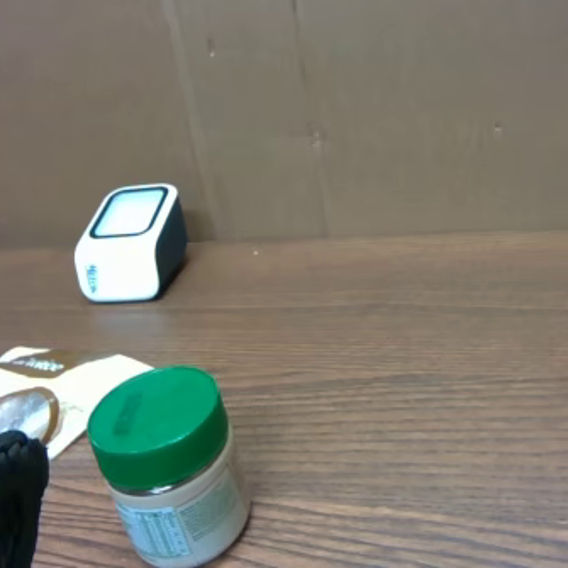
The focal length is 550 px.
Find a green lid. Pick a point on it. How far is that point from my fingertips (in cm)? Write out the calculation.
Where the fingertips would meet: at (326, 462), depth ≈ 9.5 cm
Green lid: at (156, 424), depth ≈ 26.3 cm
Forward = object depth - fingertip depth = 26.3 - 9.5 = 16.8 cm
Right of the fingertips ≈ -8.1 cm
Down from the fingertips ≈ 4.4 cm
Straight-line distance = √(forward² + right² + down²) = √(16.8² + (-8.1)² + 4.4²) = 19.2 cm
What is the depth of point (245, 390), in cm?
41.5
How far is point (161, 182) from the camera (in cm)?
68.8
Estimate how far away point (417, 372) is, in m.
0.409
